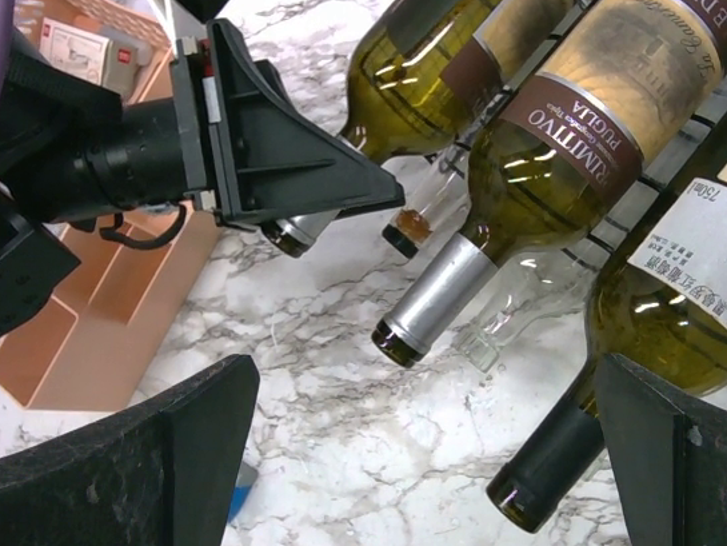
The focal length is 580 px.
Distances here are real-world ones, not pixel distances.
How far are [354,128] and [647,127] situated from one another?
0.492 feet

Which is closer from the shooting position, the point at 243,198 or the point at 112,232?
the point at 243,198

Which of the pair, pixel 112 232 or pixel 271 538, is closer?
pixel 112 232

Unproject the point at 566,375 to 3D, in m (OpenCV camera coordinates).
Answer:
(0.141, 0.072, 0.387)

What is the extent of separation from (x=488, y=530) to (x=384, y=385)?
0.428 feet

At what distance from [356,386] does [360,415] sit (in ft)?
0.08

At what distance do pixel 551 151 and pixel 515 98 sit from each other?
0.119 feet

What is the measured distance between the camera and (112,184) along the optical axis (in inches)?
12.76

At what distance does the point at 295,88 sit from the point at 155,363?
28.5cm

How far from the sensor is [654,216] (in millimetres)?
231

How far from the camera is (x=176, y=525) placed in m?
0.11

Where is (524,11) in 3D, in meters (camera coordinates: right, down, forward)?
(0.083, -0.134, 0.291)

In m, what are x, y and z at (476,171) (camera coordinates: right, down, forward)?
(0.055, -0.049, 0.276)

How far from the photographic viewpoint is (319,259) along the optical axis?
1.651 ft

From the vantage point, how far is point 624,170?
0.25 meters

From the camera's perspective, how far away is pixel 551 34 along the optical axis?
31.2cm

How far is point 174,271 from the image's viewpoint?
0.54 meters

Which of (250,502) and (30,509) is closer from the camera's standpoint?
(30,509)

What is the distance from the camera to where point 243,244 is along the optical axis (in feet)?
1.78

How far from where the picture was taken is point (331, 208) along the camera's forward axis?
0.31 m

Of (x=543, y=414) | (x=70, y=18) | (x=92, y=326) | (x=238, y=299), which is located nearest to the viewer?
(x=543, y=414)

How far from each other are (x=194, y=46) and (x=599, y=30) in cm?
19.5

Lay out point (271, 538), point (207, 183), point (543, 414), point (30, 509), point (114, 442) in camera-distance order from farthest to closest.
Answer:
1. point (271, 538)
2. point (543, 414)
3. point (207, 183)
4. point (114, 442)
5. point (30, 509)
